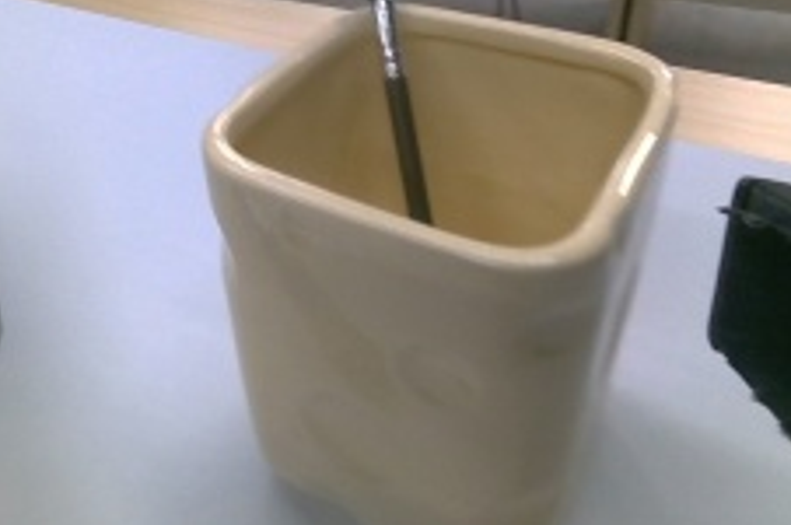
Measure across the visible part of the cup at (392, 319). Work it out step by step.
Physical span ~ 12.7 cm
Opposite edges: (345, 510), (469, 14)
Span in the image = sqrt((469 - 345)**2 + (510 - 14)**2) = 511 px
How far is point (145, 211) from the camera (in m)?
0.311
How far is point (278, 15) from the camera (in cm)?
50.1
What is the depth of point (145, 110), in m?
0.376
